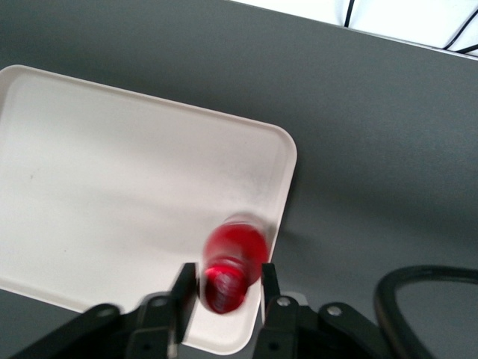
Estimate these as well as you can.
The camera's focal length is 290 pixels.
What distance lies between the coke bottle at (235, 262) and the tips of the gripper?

0.013 meters

